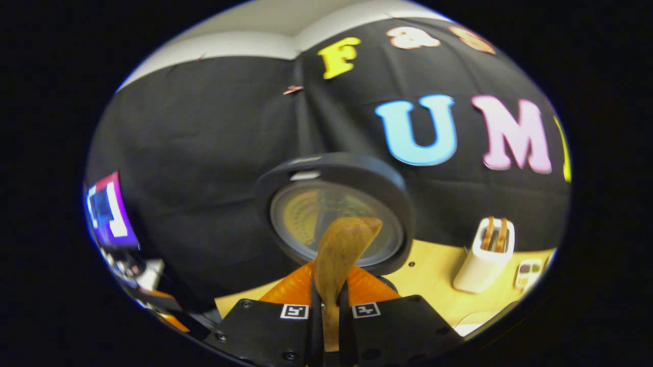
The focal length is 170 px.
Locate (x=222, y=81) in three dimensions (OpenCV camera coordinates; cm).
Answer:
(-78.7, -89.1, 75.9)

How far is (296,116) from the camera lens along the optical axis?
0.932 m

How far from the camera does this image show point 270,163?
1.020 metres

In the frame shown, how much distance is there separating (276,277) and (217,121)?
4.477ft

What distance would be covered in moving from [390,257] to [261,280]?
1198mm

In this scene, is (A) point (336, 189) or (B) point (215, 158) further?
(B) point (215, 158)

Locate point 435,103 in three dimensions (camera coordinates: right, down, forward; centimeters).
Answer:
(46.0, -40.8, 49.8)

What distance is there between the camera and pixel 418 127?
1.910ft

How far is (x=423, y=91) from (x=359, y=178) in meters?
0.697

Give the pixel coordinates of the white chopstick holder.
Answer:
(482,265)

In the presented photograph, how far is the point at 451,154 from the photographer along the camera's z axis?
1.767 feet

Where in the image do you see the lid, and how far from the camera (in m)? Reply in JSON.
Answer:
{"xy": [305, 216], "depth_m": 0.253}

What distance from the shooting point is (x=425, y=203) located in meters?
0.660

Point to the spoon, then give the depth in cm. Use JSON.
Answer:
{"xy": [340, 250], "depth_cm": 9.2}

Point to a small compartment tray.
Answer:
(528, 272)

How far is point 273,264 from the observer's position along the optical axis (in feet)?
3.506

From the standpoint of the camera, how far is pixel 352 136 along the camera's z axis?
74.4cm

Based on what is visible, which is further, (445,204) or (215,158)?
(215,158)

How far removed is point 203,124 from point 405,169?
119.3 cm

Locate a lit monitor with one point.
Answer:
(107, 214)

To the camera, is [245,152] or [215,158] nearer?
[215,158]

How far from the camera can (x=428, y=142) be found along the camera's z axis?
0.580 meters
